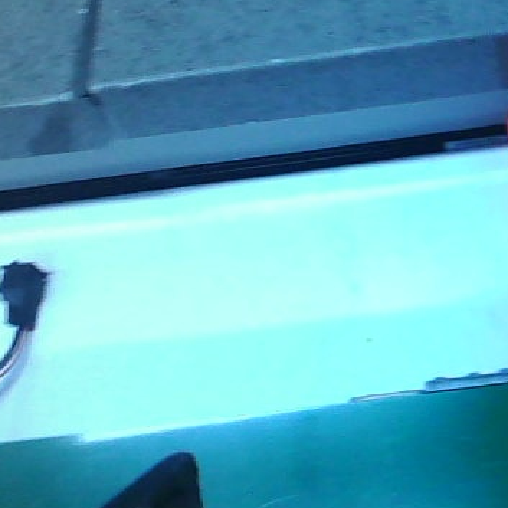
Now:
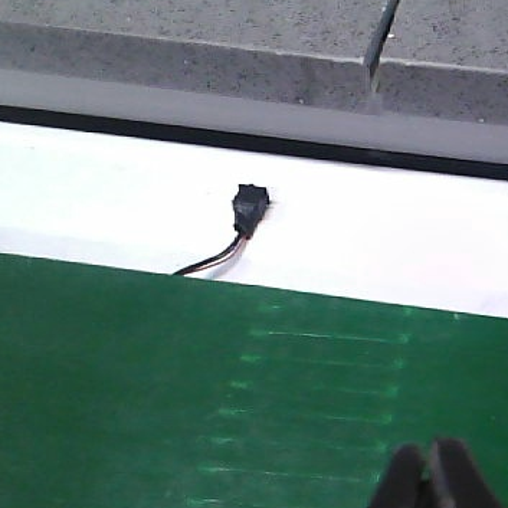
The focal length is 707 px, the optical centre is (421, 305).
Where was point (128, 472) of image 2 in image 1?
out of view
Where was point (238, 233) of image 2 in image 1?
[17, 328]
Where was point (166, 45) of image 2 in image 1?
out of view
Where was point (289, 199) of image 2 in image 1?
[70, 263]
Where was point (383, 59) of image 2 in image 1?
[95, 87]
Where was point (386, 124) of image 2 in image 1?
[149, 146]
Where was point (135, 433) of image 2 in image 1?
out of view
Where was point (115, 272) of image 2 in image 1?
out of view
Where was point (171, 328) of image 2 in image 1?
out of view
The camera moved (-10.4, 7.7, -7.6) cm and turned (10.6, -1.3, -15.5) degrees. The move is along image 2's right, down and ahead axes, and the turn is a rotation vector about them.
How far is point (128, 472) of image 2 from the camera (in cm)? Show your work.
Match in image 1: out of view, so can't triangulate
Estimated depth ≈ 31.1 cm
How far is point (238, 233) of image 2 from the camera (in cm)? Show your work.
Match in image 1: (17, 328)
Lens distortion: small
Corrected for the turn = (17, 328) rotated by (-10.6, 1.3, 15.5) degrees = (25, 351)
Disparity in x = 25 - 238 = -213 px
Pixels from centre = 25 - 421 = -396 px
Depth = (focal length * move right - pixels from centre * move ahead) / disparity = (707 * (-10.4) - (-396) * (-7.6)) / (-213) = (-7352.8 - 3009.6) / (-213) = -10362.4 / (-213) = 48.6 cm
